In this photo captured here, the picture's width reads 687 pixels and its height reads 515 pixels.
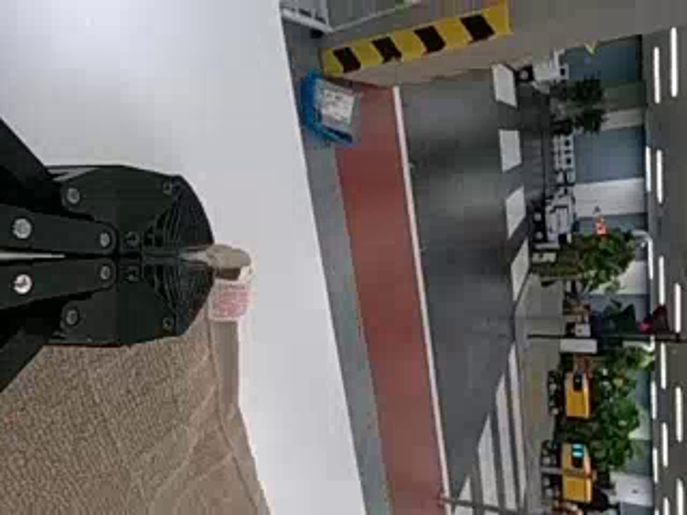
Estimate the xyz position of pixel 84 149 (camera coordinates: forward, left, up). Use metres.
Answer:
(0.249, 0.135, 0.057)

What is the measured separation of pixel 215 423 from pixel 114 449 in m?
0.07

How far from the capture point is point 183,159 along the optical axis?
1.000 ft

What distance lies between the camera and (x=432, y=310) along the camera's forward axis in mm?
3331

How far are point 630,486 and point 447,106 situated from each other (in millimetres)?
12110

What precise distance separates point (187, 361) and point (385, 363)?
240.7 cm

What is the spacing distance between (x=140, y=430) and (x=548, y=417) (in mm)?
9532

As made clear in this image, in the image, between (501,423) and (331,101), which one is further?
(501,423)

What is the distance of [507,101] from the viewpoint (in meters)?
6.74

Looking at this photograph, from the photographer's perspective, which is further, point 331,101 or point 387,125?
point 387,125

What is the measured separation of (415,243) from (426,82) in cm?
125.9

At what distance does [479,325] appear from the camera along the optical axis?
4546 mm

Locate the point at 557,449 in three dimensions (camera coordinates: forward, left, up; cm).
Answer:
(725.0, -342.9, -308.7)

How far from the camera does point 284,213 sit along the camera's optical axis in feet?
1.30

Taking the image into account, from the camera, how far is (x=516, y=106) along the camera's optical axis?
7421 millimetres

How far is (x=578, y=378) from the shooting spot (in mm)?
8506

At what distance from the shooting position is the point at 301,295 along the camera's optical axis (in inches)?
16.19

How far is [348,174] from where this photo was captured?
2300 mm

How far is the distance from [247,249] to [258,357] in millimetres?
82

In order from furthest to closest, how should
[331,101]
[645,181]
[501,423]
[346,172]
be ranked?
[645,181]
[501,423]
[346,172]
[331,101]

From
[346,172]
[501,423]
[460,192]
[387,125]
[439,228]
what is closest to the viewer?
[346,172]

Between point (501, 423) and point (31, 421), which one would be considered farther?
point (501, 423)

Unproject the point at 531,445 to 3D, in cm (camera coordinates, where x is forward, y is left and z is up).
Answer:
(675.7, -279.9, -280.1)
